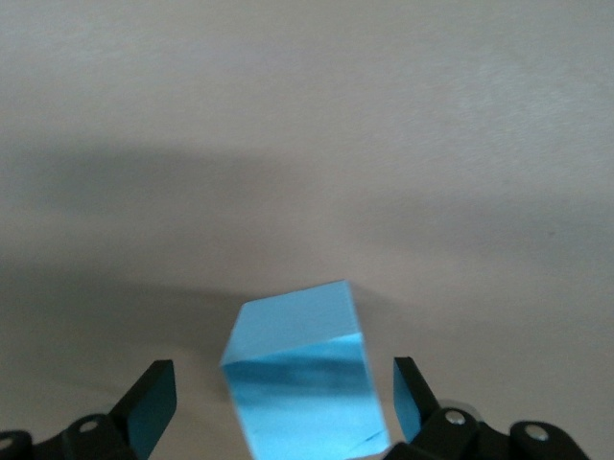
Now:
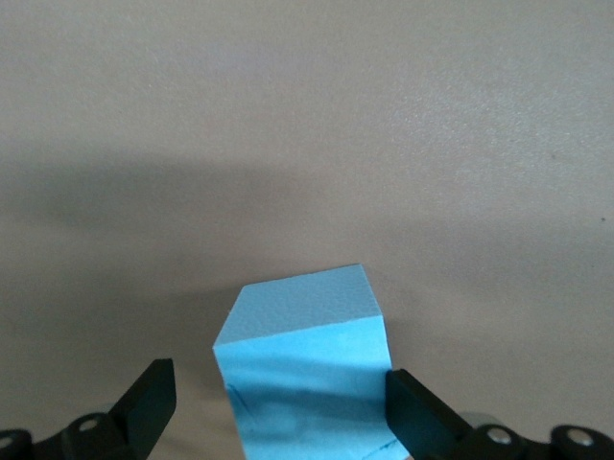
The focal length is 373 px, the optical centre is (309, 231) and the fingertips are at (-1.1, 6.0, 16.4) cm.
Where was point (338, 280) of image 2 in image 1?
[325, 298]
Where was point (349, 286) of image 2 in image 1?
[334, 304]
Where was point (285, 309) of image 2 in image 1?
[280, 327]
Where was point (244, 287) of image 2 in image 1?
[244, 303]
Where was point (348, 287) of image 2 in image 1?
[333, 305]
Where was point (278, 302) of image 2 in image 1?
[274, 320]
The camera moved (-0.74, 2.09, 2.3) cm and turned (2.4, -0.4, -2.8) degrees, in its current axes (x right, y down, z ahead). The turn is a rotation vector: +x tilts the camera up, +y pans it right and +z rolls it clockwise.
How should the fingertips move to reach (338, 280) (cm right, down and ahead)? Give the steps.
In image 1: (325, 298)
Lens distortion: small
With the camera's turn undone = (325, 298) rotated by (-2.4, 0.4, 2.8) degrees = (324, 315)
Shift in y = 315 − 280 = 35 px
Pixels from centre = 315 − 231 = 84 px
Depth = (focal length × move down − pixels from centre × move ahead) / shift = (373 × 2.09 − 84 × 2.3) / 35 = (779.57 − 193.2) / 35 = 586.37 / 35 = 16.8 cm
Right of the camera = (x − centre x) × depth / focal length = (338 − 309) × 16.8 / 373 = 1.3 cm
Down from the camera = (y − centre y) × depth / focal length = (280 − 231) × 16.8 / 373 = 2.2 cm
From the fingertips = (right, down, depth) − fingertips = (1.3, 2.2, 16.8) − (-1.1, 6.0, 16.4) = (2.4, -3.8, 0.4) cm
Between the fingers? no
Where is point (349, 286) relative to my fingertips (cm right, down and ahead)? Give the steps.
In image 1: (334, 304)
Lens distortion: small
With the camera's turn undone = (334, 304) rotated by (-2.4, 0.4, 2.8) degrees = (333, 322)
Shift in y = 322 − 286 = 36 px
Pixels from centre = 322 − 231 = 91 px
Depth = (focal length × move down − pixels from centre × move ahead) / shift = (373 × 2.09 − 91 × 2.3) / 36 = (779.57 − 209.3) / 36 = 570.27 / 36 = 15.8 cm
Right of the camera = (x − centre x) × depth / focal length = (349 − 309) × 15.8 / 373 = 1.7 cm
Down from the camera = (y − centre y) × depth / focal length = (286 − 231) × 15.8 / 373 = 2.3 cm
From the fingertips = (right, down, depth) − fingertips = (1.7, 2.3, 15.8) − (-1.1, 6.0, 16.4) = (2.8, -3.7, -0.6) cm
Between the fingers? no
